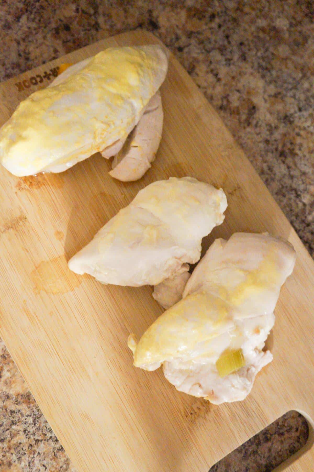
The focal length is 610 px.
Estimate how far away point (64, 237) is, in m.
0.55
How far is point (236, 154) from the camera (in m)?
0.57
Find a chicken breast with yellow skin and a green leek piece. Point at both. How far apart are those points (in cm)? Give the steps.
Chicken breast with yellow skin: at (220, 319), depth ≈ 50.4 cm
Green leek piece: at (230, 362), depth ≈ 52.6 cm
Gap in the image plane ≈ 4.2 cm
Depth gap = 52.6 - 50.4 = 2.2 cm
Straight-line distance = √(gap in the image plane² + depth gap²) = √(4.2² + 2.2²) = 4.7 cm
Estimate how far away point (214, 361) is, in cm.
52.7
